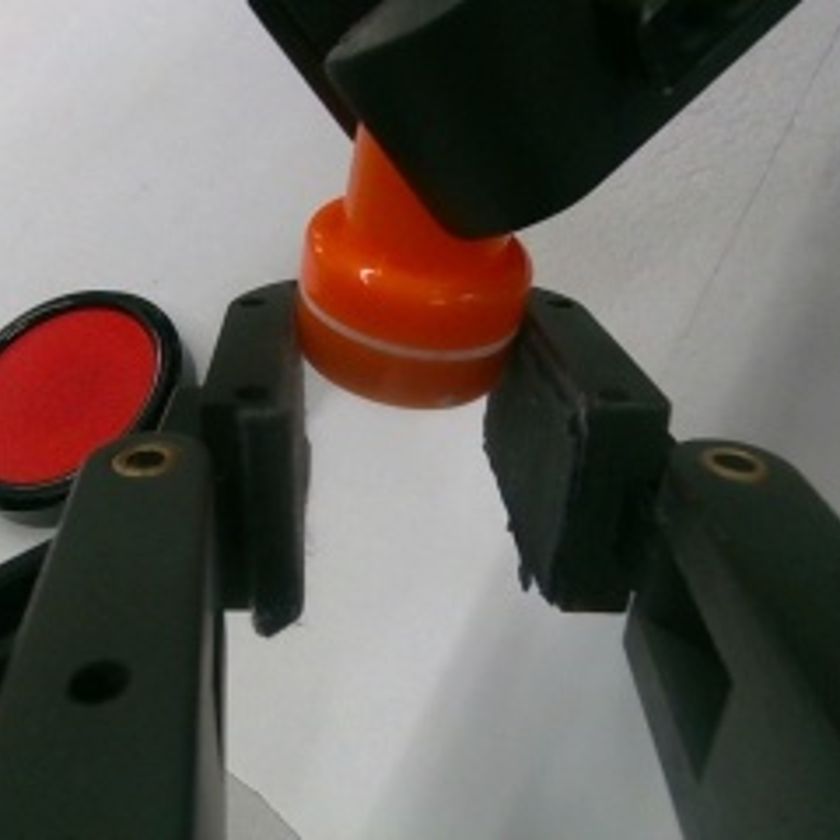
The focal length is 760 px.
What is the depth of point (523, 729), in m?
0.14
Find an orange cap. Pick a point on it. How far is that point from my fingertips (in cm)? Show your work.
Where the fingertips would meet: pixel (380, 387), depth ≈ 10.8 cm
Orange cap: pixel (411, 292), depth ≈ 7.5 cm
Ahead = object depth − fingertip depth = 7.5 − 10.8 = -3.3 cm
Right of the fingertips ≈ 0.2 cm
Down from the fingertips ≈ -0.8 cm
Distance = √(ahead² + right² + down²) = √((-3.3)² + 0.2² + (-0.8)²) = 3.4 cm
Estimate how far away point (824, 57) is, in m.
0.22
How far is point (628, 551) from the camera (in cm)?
8.5
